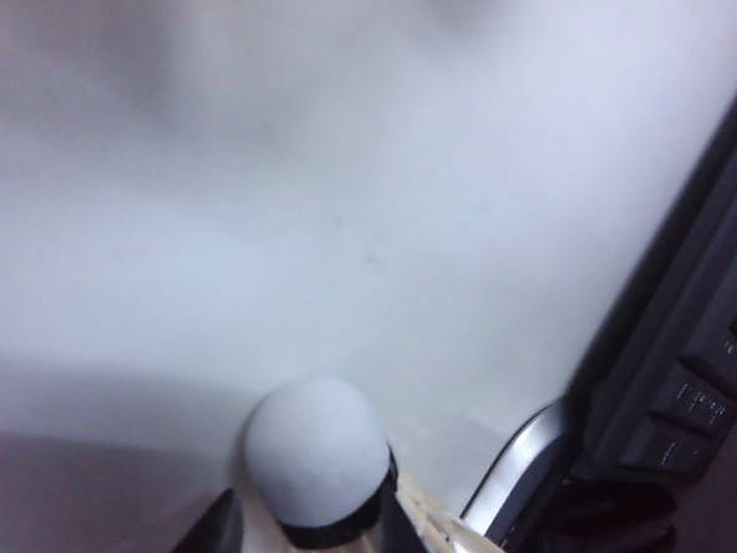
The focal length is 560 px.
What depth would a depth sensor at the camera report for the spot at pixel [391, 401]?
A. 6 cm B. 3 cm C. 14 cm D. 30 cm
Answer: C. 14 cm
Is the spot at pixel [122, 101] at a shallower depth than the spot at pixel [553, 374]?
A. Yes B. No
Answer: A. Yes
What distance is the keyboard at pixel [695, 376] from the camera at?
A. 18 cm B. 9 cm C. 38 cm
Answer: A. 18 cm
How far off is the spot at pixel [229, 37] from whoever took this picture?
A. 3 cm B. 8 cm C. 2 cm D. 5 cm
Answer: B. 8 cm
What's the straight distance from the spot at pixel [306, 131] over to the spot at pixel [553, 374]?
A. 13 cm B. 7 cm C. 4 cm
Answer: A. 13 cm
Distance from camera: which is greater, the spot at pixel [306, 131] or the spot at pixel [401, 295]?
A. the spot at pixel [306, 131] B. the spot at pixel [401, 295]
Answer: B. the spot at pixel [401, 295]
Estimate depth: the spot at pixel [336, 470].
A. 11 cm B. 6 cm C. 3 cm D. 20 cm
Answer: A. 11 cm
